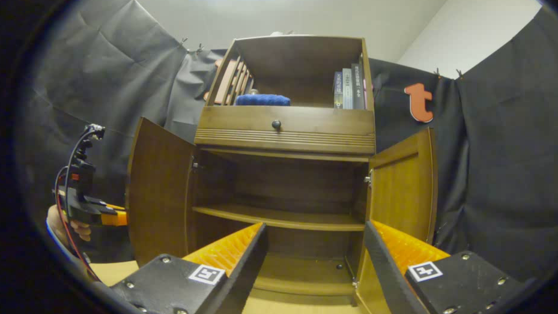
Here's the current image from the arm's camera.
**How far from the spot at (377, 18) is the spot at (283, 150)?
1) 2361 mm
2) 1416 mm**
1

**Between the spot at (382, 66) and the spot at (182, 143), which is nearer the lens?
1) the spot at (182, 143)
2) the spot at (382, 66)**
1

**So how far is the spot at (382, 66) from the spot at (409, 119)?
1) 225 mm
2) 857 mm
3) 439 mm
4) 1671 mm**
3

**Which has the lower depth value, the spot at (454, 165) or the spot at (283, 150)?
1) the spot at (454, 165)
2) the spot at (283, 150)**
2

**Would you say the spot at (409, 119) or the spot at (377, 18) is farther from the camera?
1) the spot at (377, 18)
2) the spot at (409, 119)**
1

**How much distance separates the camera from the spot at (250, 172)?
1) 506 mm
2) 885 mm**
2

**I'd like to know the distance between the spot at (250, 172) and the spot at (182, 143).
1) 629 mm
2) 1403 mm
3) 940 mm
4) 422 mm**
4

